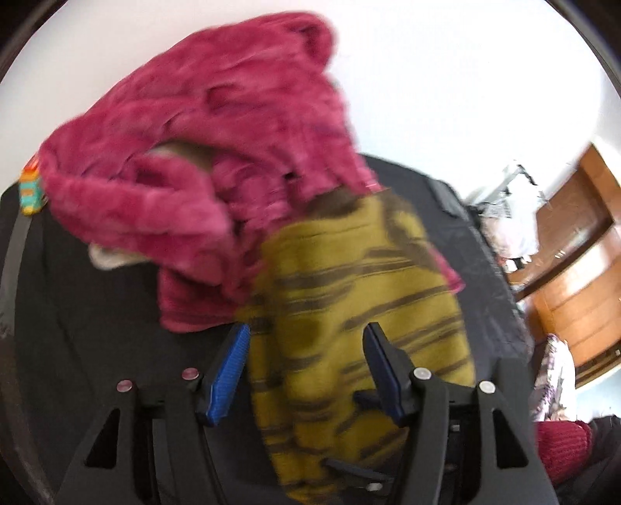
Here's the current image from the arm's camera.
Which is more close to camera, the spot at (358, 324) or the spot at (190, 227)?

the spot at (190, 227)

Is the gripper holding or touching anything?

The gripper's jaws are open near the fabric, and they don't appear to be gripping anything.

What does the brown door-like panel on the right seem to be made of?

Varnished wood

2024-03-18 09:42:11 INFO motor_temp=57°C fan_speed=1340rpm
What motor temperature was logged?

The logged motor temperature was 57°C.

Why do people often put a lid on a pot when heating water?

A lid traps heat and steam, so the water boils faster.

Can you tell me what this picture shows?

A wide-angle view past black gripper jaws shows a fluffy pinkish-red cloth and a mustard cloth with dark stripes heaped on a black surface, with a white wall behind and brown woodwork off to the right.

